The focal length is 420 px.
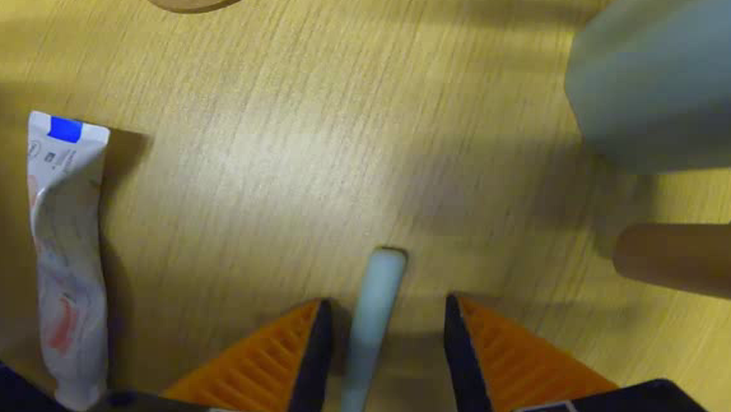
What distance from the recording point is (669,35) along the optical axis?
0.225ft

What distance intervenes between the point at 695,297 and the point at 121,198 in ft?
0.864

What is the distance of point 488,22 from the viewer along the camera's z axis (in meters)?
0.139

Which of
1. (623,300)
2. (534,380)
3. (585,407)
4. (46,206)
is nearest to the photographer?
(585,407)

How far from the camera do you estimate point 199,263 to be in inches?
5.99

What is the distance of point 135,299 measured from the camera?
6.10 inches

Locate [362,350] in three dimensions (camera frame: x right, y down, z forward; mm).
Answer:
(-2, 61, 143)

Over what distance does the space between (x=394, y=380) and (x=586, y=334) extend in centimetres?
8.1

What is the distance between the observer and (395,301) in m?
0.148

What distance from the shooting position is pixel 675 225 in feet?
0.339

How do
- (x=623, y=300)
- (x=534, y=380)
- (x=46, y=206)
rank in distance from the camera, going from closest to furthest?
(x=534, y=380) → (x=46, y=206) → (x=623, y=300)

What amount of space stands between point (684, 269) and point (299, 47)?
0.157 meters

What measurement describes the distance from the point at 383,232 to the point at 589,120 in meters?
0.088

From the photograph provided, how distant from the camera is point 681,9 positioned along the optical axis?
6.1 centimetres

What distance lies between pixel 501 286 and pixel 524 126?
0.069 metres

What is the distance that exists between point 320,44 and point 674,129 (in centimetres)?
12.7

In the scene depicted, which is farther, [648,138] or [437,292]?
[437,292]

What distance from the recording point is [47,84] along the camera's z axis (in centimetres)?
15.1

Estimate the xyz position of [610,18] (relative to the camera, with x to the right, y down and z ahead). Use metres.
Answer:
(0.080, -0.065, 0.101)

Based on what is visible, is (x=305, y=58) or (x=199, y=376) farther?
(x=305, y=58)

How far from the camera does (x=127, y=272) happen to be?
0.154m

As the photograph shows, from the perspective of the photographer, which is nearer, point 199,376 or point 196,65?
point 199,376

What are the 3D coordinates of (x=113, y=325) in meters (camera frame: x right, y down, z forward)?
(-0.116, 0.069, 0.158)
